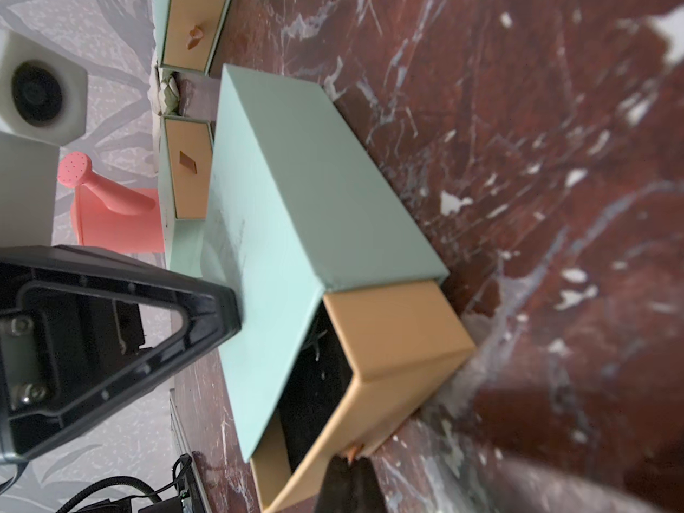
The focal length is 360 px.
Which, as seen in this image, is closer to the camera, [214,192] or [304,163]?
[304,163]

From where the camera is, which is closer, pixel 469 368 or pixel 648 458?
pixel 648 458

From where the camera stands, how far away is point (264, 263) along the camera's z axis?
101mm

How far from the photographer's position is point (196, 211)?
0.859ft

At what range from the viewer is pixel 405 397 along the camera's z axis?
8.6 cm

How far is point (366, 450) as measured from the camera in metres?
0.112

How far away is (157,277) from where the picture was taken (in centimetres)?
12.1

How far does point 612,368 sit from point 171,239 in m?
0.279

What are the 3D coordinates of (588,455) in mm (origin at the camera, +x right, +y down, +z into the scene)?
(44, 33, 64)

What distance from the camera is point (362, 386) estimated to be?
0.225 feet

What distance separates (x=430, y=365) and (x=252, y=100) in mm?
89

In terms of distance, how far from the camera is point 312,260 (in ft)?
0.257

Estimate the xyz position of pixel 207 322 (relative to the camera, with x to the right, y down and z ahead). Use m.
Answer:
(-0.045, 0.021, 0.122)

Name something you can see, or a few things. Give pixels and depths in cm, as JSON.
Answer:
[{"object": "box", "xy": [288, 190], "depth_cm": 9.1}, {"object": "bench", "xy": [627, 219], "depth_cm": 5.8}, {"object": "half-open drawer", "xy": [392, 331], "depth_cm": 7.5}]

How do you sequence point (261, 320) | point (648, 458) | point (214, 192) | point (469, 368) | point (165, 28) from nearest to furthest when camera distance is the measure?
1. point (648, 458)
2. point (469, 368)
3. point (261, 320)
4. point (214, 192)
5. point (165, 28)

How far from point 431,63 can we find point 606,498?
3.64 inches

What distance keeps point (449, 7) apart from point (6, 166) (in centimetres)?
16.5

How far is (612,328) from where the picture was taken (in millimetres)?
60
